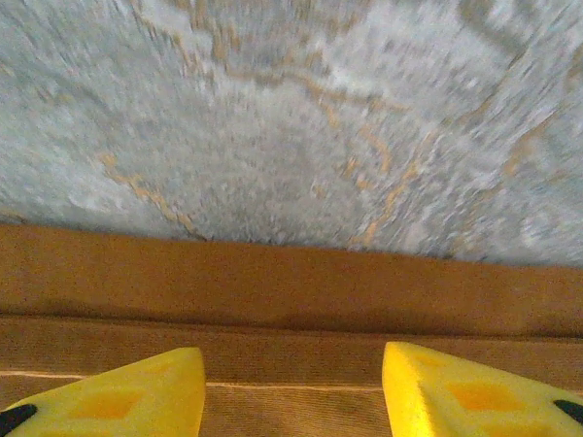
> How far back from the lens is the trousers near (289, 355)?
Around 115 mm.
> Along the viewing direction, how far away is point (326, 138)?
About 114 mm from the camera.
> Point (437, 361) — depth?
Depth: 79 mm.
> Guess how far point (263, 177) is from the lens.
Its depth is about 114 mm.
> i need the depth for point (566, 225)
The depth is 124 mm.
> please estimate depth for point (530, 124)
It's 118 mm away.
